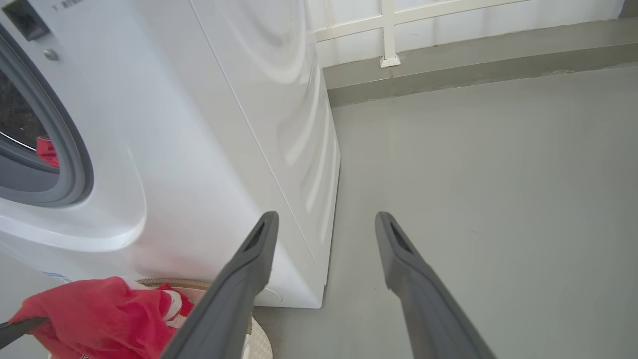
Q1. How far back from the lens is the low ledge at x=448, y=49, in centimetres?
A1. About 100.0 centimetres.

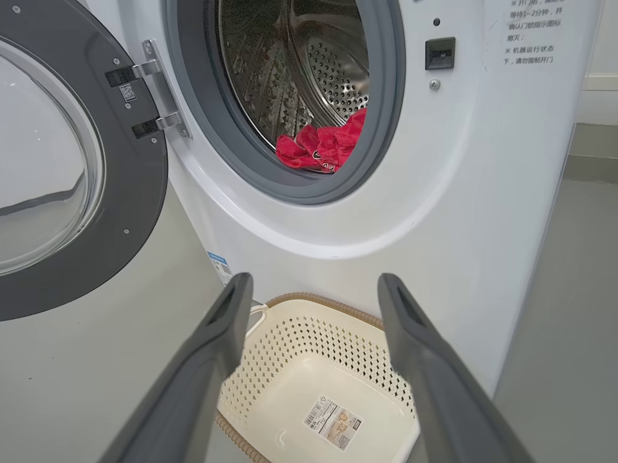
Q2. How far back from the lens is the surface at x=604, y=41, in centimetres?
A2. About 91.5 centimetres.

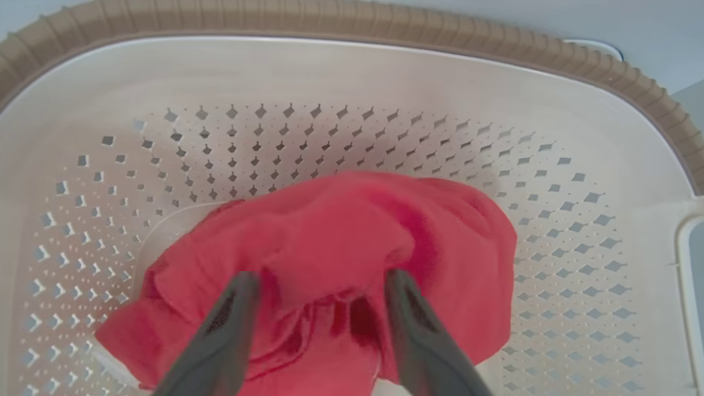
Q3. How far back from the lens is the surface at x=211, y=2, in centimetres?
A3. About 14.1 centimetres.

